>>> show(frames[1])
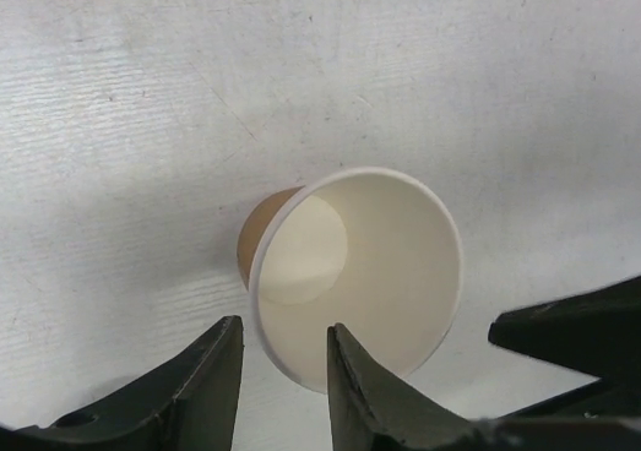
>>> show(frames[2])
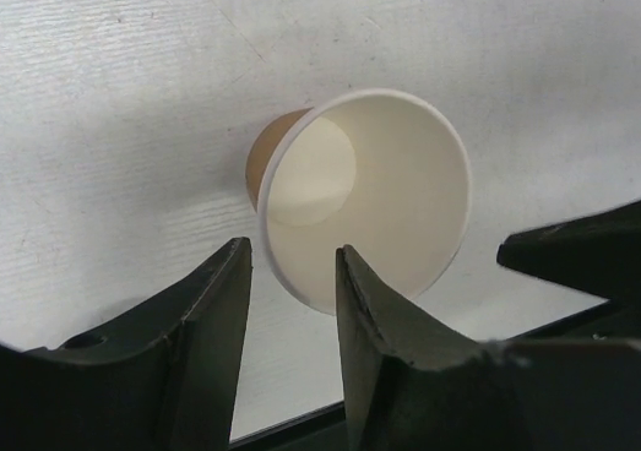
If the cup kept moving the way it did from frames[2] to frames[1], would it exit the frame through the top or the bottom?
the bottom
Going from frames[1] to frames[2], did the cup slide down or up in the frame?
up
